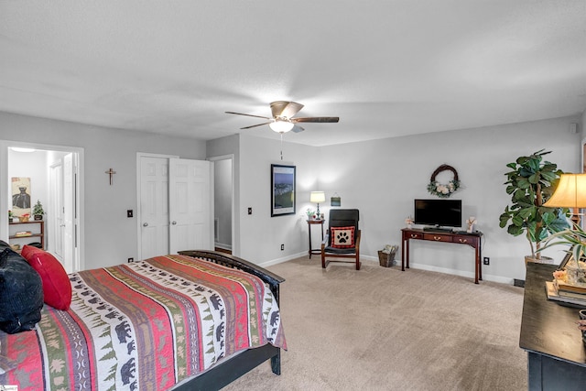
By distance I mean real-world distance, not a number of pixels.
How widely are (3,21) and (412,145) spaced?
5.16 metres

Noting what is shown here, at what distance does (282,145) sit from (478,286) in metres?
3.90

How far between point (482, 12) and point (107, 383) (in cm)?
272

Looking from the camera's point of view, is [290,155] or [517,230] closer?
[517,230]

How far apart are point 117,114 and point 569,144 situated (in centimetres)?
584

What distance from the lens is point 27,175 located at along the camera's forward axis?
5.80 metres

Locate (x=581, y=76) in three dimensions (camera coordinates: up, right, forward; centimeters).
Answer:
(102, 246, 254)

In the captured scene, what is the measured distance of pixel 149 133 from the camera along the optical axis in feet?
15.9

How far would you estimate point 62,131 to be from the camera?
13.1ft

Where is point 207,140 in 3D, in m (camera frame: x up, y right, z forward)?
(1.04, -1.62, 5.61)

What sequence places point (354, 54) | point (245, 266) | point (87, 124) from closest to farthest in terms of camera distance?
point (354, 54)
point (245, 266)
point (87, 124)

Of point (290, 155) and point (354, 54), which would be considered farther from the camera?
point (290, 155)

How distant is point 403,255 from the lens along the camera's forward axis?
16.3 feet

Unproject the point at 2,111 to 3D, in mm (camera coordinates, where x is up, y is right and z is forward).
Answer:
(999, -3447, 3525)

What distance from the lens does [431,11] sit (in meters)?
1.63

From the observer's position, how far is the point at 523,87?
2.81 m

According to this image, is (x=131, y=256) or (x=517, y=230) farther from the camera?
(x=131, y=256)

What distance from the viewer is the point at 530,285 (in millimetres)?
1976

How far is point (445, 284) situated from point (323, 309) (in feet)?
6.83

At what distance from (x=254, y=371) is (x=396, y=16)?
2.64 meters

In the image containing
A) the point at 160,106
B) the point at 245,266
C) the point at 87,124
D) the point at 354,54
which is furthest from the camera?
the point at 87,124

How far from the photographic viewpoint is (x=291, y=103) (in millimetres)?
3119

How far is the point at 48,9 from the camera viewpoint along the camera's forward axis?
159 centimetres
